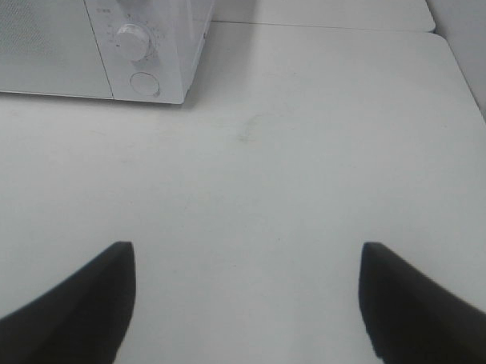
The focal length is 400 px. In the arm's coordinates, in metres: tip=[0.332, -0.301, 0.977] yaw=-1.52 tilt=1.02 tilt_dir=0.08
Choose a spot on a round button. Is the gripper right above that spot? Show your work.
Round button: pixel (145, 84)
Where the gripper would land: below the image
Offset right in the image ≈ -0.134 m
Offset up in the image ≈ 0.341 m
Image right, in the arm's axes = (cos(yaw), sin(yaw)) = (cos(-1.52), sin(-1.52)) = (0.051, -0.999)
Image up, in the arm's axes = (-sin(yaw), cos(yaw)) = (0.999, 0.051)
Move = offset right × image right + offset up × image up = -0.134 × (0.051, -0.999) + 0.341 × (0.999, 0.051) = (0.334, 0.151) m
Target = tip + move = (0.332, -0.301) + (0.334, 0.151) = (0.666, -0.150) m
Distance to move = √(0.334² + 0.151²) = 0.367 m
Lined up (within 0.02 m)? 0.367 ≥ 0.02, so no
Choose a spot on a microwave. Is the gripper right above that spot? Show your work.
Microwave: pixel (113, 44)
Where the gripper would land: below the image
Offset right in the image ≈ -0.160 m
Offset up in the image ≈ 0.348 m
Image right, in the arm's axes = (cos(yaw), sin(yaw)) = (cos(-1.52), sin(-1.52)) = (0.051, -0.999)
Image up, in the arm's axes = (-sin(yaw), cos(yaw)) = (0.999, 0.051)
Move = offset right × image right + offset up × image up = -0.160 × (0.051, -0.999) + 0.348 × (0.999, 0.051) = (0.339, 0.178) m
Target = tip + move = (0.332, -0.301) + (0.339, 0.178) = (0.671, -0.123) m
Distance to move = √(0.339² + 0.178²) = 0.383 m
Lined up (within 0.02 m)? 0.383 ≥ 0.02, so no
